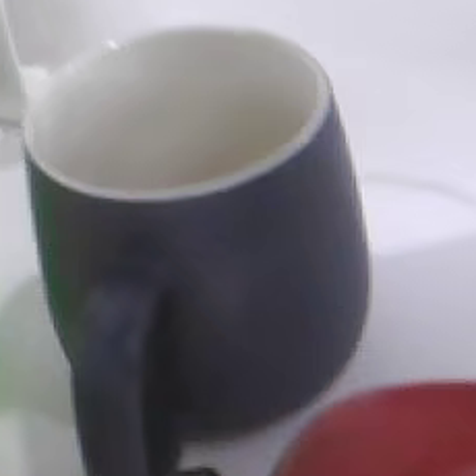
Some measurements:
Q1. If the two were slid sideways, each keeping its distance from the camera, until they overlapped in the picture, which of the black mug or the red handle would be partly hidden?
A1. the black mug

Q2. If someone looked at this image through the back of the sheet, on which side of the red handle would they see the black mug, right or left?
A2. right

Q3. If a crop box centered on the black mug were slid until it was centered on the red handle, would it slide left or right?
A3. right

